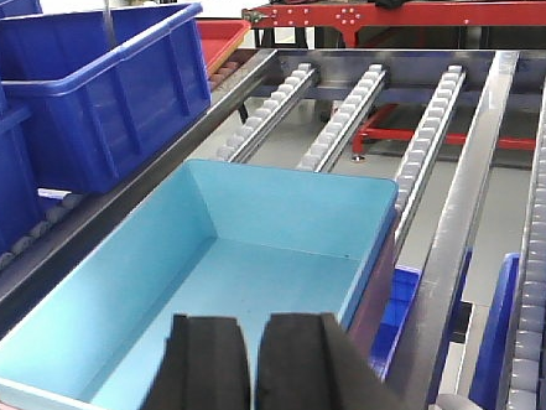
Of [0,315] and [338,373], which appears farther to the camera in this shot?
[0,315]

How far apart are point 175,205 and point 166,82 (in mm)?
328

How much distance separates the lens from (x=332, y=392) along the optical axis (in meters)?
0.094

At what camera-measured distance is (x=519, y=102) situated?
1.140 m

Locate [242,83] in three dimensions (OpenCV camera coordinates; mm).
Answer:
(-60, -236, 1182)

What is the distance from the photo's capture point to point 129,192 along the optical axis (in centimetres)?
86.5

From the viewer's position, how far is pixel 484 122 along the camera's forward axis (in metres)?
0.951

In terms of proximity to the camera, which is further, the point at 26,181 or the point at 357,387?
the point at 26,181

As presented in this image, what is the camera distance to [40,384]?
1.695 ft

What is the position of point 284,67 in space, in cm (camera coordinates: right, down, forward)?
(2.4, -29.5, 130.5)

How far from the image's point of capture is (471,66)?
1.162 meters

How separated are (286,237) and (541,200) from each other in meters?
0.338

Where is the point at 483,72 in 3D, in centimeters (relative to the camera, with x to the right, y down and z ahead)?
(39.5, -25.0, 115.8)

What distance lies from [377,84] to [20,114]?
667mm

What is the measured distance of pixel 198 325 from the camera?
0.362ft

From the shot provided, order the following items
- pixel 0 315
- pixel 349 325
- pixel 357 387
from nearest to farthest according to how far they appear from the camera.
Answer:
1. pixel 357 387
2. pixel 349 325
3. pixel 0 315

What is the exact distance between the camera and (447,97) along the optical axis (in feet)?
3.601

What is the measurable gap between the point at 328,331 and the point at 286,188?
1.770 feet

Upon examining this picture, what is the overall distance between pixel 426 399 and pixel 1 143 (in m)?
0.562

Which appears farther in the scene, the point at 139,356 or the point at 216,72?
the point at 216,72

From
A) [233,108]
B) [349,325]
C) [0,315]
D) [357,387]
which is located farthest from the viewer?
[233,108]

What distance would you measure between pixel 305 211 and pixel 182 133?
40.7 centimetres

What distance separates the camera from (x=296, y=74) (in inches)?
49.19
